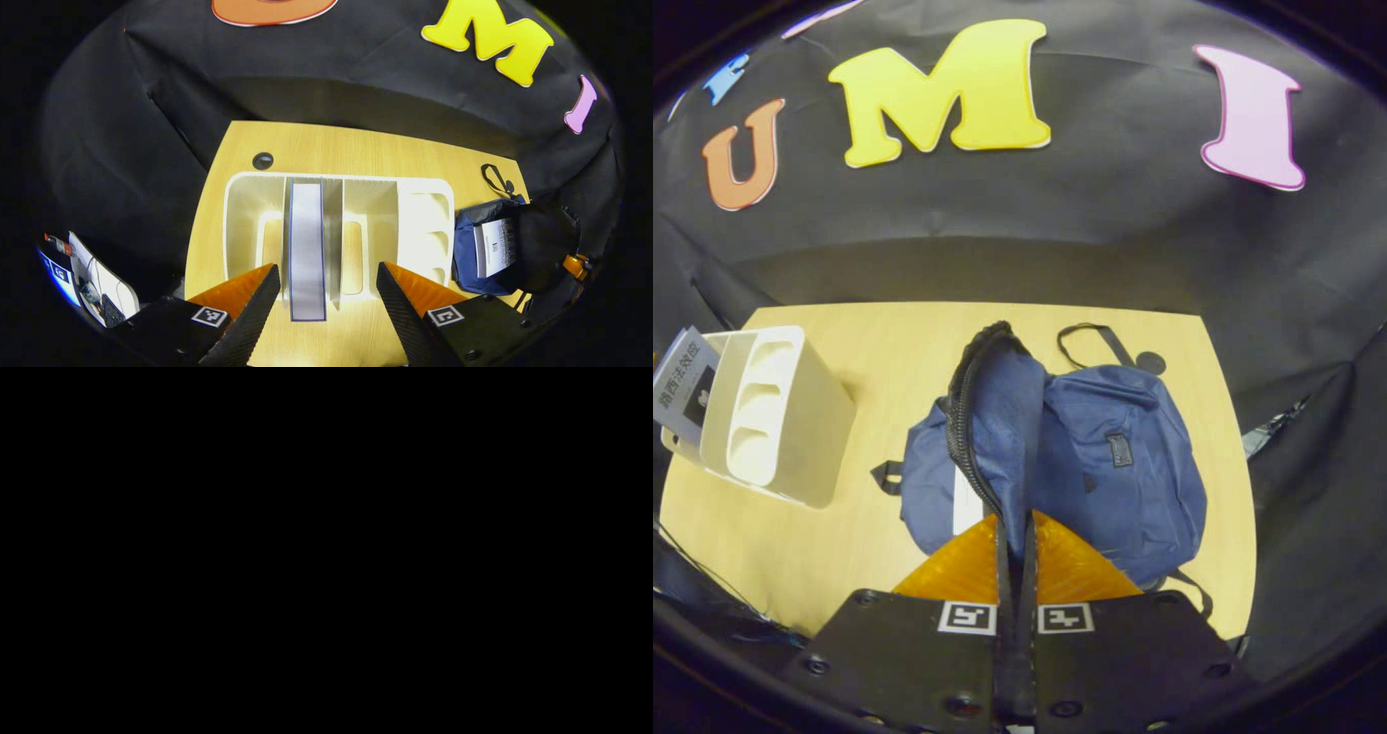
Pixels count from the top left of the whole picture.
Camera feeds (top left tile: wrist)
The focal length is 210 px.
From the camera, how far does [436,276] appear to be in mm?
240

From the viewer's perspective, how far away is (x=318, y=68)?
0.36 metres

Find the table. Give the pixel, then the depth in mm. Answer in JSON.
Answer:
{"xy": [334, 144], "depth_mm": 512}

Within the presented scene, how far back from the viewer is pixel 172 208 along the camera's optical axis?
611mm

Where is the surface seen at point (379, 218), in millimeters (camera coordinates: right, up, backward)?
(94, -70, -338)

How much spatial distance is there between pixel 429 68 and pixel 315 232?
16.61 inches

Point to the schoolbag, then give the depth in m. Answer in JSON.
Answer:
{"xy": [466, 245], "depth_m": 0.380}

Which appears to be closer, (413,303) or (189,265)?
(413,303)

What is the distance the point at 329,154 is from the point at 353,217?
18.7 centimetres

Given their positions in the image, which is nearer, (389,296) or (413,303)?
(413,303)

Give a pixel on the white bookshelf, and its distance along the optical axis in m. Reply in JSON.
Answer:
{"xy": [246, 207], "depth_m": 0.314}

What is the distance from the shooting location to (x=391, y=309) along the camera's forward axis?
0.325ft

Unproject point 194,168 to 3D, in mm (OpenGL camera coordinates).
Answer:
(-525, 68, -665)

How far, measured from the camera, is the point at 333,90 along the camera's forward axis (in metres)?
0.42

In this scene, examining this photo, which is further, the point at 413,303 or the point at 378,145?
the point at 378,145

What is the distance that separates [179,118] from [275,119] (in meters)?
0.32

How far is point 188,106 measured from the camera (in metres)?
0.43

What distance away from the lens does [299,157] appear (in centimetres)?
48.1

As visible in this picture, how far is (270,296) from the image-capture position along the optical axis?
115 mm

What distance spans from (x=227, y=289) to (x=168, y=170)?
668 millimetres
